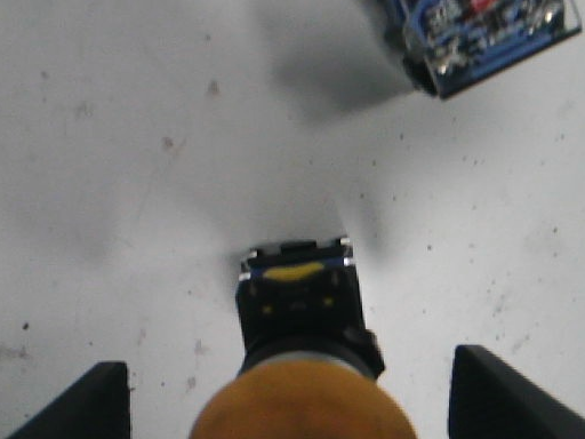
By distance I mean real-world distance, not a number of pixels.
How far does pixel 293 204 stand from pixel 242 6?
0.185 feet

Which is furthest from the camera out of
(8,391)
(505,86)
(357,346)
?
(8,391)

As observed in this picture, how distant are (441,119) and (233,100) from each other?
0.058 metres

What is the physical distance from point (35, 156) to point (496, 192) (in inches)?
5.22

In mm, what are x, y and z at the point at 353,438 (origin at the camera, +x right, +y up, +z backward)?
(9, -33, -87)

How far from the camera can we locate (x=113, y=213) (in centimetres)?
16.7

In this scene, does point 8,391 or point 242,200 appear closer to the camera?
point 242,200

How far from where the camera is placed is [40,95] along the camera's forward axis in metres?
0.158

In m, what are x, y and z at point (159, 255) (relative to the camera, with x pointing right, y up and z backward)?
(-0.040, -0.011, -0.170)

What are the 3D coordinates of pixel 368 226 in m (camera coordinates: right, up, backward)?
(0.022, -0.002, -0.164)

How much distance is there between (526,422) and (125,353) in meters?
0.135

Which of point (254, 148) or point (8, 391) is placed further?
point (8, 391)

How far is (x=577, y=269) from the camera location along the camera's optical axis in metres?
0.165

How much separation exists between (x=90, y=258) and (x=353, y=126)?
88 mm

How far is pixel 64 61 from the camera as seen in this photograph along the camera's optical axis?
0.509ft

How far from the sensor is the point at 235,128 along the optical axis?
0.158m

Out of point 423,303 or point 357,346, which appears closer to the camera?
point 357,346

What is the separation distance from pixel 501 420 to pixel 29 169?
0.141 m

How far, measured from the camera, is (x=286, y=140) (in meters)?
0.158

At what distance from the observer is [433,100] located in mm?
153

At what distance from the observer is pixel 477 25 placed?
12.0 cm

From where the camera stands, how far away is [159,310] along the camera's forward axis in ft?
0.573

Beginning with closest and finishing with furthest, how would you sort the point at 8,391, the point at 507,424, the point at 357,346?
the point at 507,424, the point at 357,346, the point at 8,391
